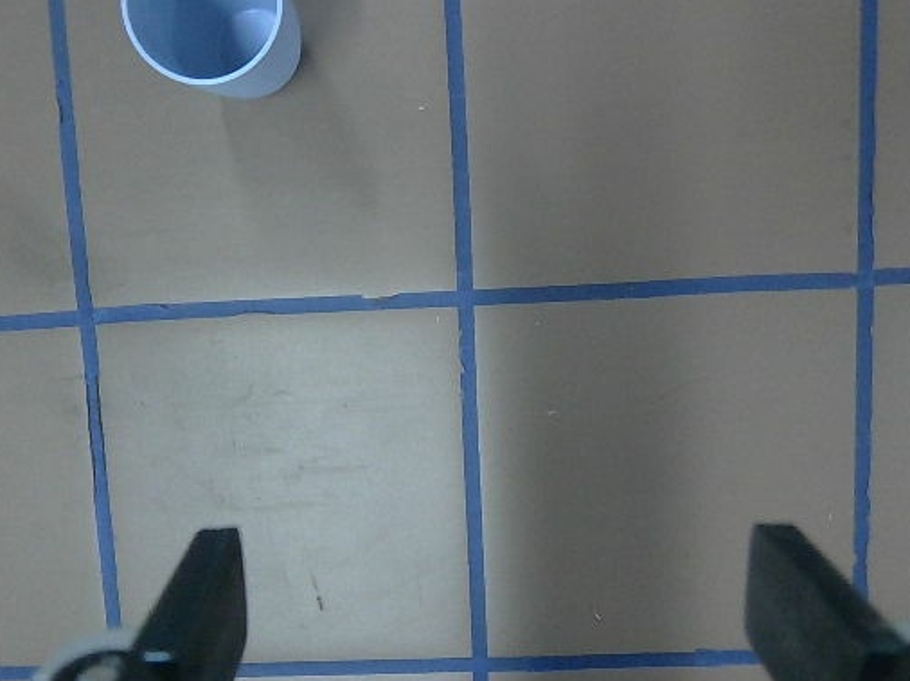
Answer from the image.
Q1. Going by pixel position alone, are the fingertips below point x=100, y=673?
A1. No.

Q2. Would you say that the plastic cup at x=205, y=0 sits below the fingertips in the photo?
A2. No.

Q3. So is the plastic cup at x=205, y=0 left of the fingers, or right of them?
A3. Left, no doubt.

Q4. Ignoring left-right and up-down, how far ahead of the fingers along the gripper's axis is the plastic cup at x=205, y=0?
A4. 359 mm more.

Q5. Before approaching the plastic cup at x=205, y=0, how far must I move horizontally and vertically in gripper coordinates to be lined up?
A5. It's 150 mm to the left and 161 mm up.

